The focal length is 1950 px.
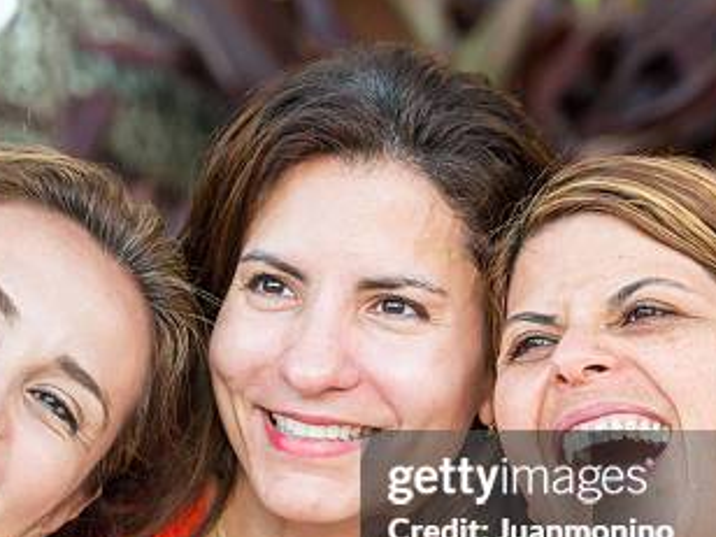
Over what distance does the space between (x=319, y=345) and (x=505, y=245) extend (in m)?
0.28

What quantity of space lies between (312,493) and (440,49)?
1.29 metres

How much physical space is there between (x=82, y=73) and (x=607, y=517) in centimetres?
208

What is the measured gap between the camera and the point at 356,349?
8.52ft

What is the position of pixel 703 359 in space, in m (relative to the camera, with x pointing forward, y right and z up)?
(2.30, 0.40, -0.11)

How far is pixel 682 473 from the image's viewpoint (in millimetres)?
2281

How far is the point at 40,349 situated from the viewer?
2.46 metres

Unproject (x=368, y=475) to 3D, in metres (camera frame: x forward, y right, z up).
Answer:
(2.64, 0.01, -0.28)

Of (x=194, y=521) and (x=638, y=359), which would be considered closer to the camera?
(x=638, y=359)

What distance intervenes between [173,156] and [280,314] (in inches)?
56.8

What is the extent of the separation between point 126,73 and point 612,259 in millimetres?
1878

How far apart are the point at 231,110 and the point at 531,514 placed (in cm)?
163

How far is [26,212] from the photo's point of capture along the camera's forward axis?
2.63 m

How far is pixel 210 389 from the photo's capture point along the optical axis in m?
2.91

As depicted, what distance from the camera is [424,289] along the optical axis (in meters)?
2.63

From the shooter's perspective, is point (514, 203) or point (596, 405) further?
point (514, 203)

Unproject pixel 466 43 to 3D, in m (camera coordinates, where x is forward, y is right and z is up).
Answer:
(3.80, 0.21, 0.44)

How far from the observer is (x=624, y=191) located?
7.93 ft

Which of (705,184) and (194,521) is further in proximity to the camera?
(194,521)

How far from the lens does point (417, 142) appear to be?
9.00 ft

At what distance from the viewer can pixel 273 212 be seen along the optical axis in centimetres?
276
